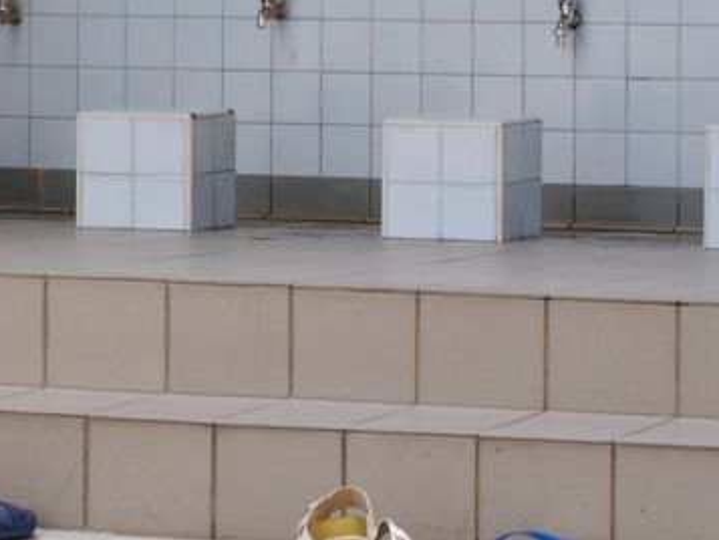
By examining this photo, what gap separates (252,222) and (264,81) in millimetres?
665

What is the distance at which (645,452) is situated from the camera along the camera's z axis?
727 centimetres

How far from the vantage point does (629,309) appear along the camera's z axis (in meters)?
7.82

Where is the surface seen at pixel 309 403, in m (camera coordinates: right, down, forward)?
(-0.15, 0.39, 8.03)

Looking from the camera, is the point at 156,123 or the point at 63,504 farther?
the point at 156,123

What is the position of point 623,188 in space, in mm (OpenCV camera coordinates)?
(1078, -333, 11325)

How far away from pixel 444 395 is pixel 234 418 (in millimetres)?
635

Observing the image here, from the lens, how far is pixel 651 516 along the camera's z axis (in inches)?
285

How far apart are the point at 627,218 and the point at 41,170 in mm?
2615

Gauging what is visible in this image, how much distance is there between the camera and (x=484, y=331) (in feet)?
26.0

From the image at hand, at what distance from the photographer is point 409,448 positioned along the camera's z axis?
7481 mm

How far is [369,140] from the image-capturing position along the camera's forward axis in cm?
1165

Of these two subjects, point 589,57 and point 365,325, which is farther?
point 589,57

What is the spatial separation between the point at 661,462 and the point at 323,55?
15.6 feet

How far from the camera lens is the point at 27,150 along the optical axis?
1210cm

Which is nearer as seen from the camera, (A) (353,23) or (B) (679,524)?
(B) (679,524)

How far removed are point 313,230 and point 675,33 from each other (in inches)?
65.8

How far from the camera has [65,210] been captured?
39.4 ft

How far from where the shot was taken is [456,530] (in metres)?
7.46

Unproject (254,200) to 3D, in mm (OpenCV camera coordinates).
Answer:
(-449, -298, 11837)

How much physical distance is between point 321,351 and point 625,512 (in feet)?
4.01
